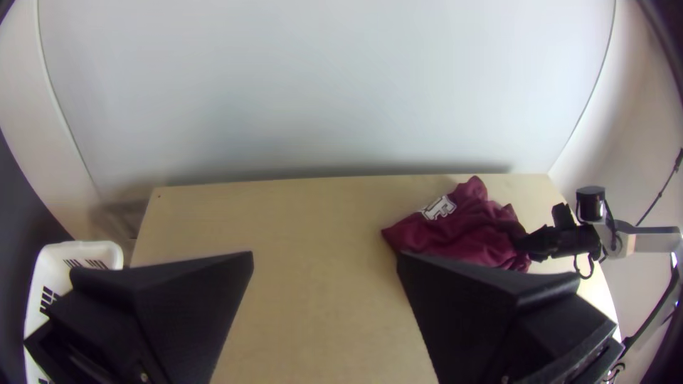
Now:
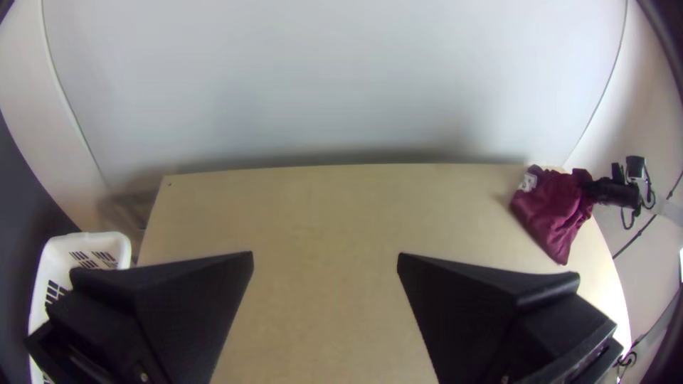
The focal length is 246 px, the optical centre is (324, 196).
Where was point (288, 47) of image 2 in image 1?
[272, 65]
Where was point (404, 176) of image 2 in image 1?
[384, 189]
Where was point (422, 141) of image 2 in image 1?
[405, 154]
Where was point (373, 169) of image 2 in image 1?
[354, 183]
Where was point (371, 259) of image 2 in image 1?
[349, 269]
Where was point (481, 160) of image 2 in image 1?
[464, 171]
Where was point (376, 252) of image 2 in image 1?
[354, 263]
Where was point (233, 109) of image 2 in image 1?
[220, 124]
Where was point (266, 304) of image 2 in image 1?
[249, 311]
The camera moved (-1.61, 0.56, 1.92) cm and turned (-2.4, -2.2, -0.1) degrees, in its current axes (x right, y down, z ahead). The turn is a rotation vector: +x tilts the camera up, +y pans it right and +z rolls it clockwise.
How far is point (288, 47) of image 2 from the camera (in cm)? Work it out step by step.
In image 1: (272, 65)
Lens distortion: too large to triangulate
Estimated depth ≈ 38.5 cm
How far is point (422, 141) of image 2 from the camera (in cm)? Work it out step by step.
In image 1: (405, 154)
Lens distortion: too large to triangulate
Estimated depth ≈ 59.7 cm
